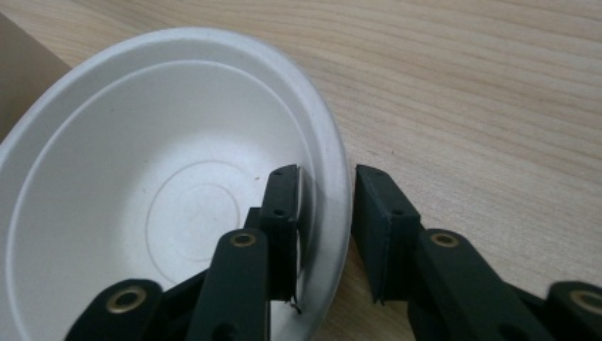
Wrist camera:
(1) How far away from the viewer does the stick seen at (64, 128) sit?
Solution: No stick visible.
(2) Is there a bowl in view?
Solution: Yes.
